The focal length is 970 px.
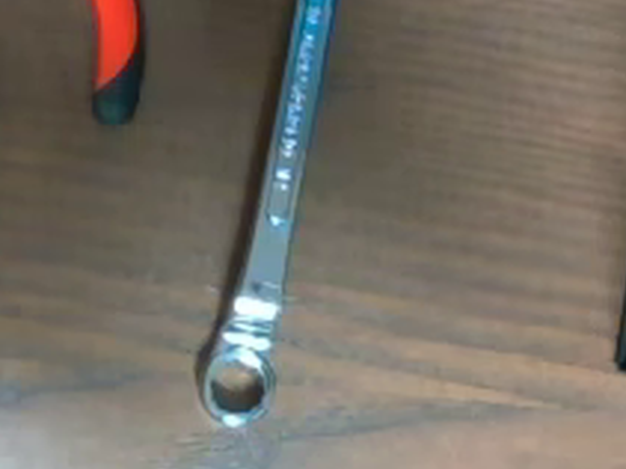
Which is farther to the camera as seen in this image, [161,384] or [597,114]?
[597,114]

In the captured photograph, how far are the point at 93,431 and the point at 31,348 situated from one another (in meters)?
0.026

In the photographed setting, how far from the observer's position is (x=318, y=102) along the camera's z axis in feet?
0.844

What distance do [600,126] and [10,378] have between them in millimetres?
171

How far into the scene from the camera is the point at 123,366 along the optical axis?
9.39 inches

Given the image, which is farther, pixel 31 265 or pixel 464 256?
pixel 464 256

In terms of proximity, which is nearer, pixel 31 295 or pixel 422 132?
pixel 31 295

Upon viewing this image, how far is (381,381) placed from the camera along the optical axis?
25.3 centimetres

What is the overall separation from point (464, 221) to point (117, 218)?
0.301 ft

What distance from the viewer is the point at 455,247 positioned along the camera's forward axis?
0.857ft

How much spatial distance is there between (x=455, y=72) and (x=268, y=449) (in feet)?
0.367

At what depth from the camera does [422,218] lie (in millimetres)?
260

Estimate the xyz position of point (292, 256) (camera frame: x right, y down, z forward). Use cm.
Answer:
(-0.6, 0.6, 25.1)

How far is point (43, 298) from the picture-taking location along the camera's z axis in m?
0.236

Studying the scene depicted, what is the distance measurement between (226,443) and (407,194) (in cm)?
8.1

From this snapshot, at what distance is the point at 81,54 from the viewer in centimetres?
24.4

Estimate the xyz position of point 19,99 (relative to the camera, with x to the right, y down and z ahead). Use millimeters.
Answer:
(-75, -34, 240)

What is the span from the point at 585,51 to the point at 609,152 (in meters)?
0.029

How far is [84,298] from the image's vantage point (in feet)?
0.782

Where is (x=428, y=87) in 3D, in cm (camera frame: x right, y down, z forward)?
(3.0, -3.9, 26.4)

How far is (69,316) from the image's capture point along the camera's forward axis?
0.237 m
